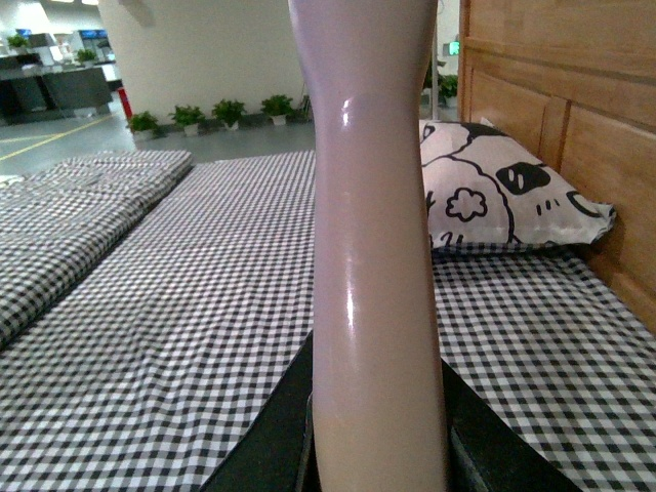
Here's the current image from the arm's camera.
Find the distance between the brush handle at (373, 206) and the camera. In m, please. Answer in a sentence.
The estimated depth of the brush handle at (373, 206) from the camera is 0.083 metres.

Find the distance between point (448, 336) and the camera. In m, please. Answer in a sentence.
The estimated depth of point (448, 336) from the camera is 0.628 metres.

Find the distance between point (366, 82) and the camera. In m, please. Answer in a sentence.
The estimated depth of point (366, 82) from the camera is 0.092 metres.

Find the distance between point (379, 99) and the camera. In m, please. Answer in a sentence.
The estimated depth of point (379, 99) from the camera is 0.091 metres.

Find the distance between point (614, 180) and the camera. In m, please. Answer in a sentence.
The estimated depth of point (614, 180) from the camera is 0.671 metres.

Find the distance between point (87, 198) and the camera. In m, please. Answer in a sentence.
The estimated depth of point (87, 198) from the camera is 1.225 metres.

